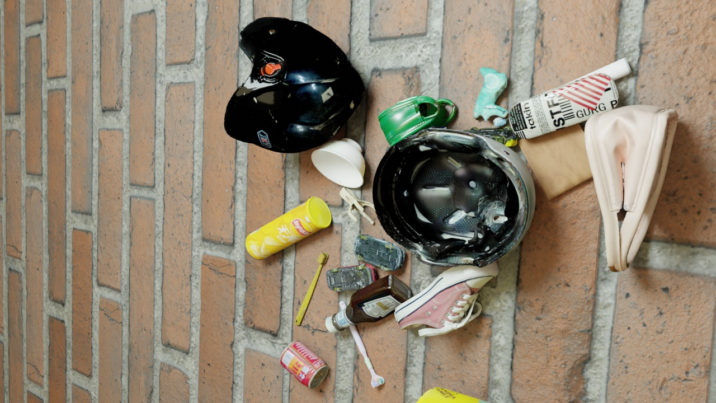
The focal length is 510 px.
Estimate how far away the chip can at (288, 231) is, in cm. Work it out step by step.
Edges: (246, 248), (328, 207)
Real span across the line of sight ~ 20.6 cm
Span in the image = sqrt((328 - 246)**2 + (248 - 207)**2) = 92 px
Distance = focal length * real span / span in the image = 510 * 20.6 / 92 = 114.2 cm
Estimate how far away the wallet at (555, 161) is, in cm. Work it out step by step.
Edges: (521, 139), (551, 199)
Real span across the line of sight ~ 10.9 cm
Span in the image = sqrt((551 - 521)**2 + (199 - 139)**2) = 67 px
Distance = focal length * real span / span in the image = 510 * 10.9 / 67 = 83.0 cm
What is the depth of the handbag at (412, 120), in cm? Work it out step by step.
Edges: (381, 128), (453, 103)
Real span across the line of sight ~ 13.7 cm
Span in the image = sqrt((453 - 381)**2 + (128 - 103)**2) = 76 px
Distance = focal length * real span / span in the image = 510 * 13.7 / 76 = 91.9 cm
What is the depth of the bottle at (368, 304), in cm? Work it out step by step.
Edges: (326, 328), (407, 286)
Real span across the line of sight ~ 18.4 cm
Span in the image = sqrt((407 - 326)**2 + (328 - 286)**2) = 91 px
Distance = focal length * real span / span in the image = 510 * 18.4 / 91 = 103.1 cm
